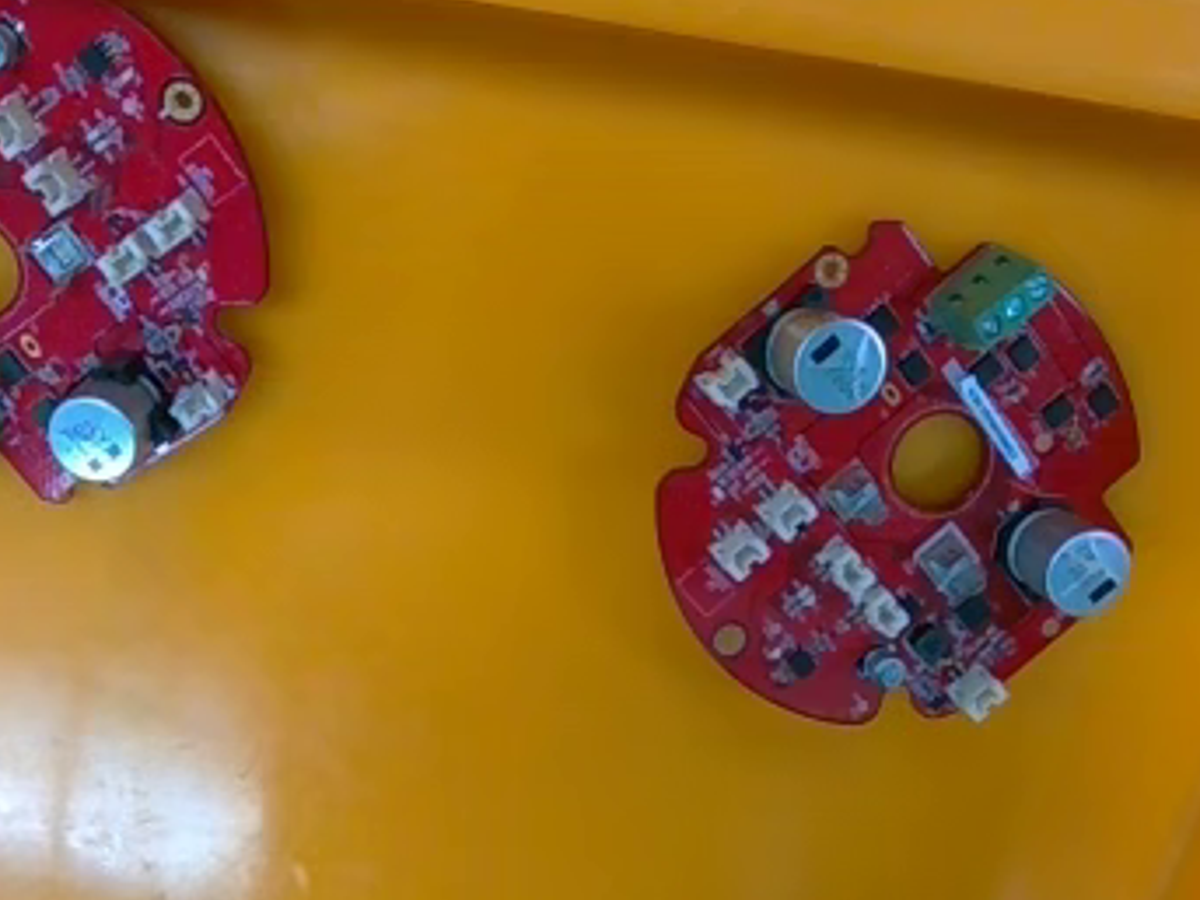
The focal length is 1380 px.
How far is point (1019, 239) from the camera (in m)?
0.243
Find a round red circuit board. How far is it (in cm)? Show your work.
Pixel: (802, 562)
Endpoints: (711, 653), (1087, 317)
Apparent size = √((1087 - 711)² + (653 - 317)²) = 504 px
Real size ≈ 9.1 cm
Distance = focal length · real size / apparent size = 1380 · 9.1 / 504 = 24.9 cm
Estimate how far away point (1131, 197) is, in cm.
24.1
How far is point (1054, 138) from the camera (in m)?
0.237
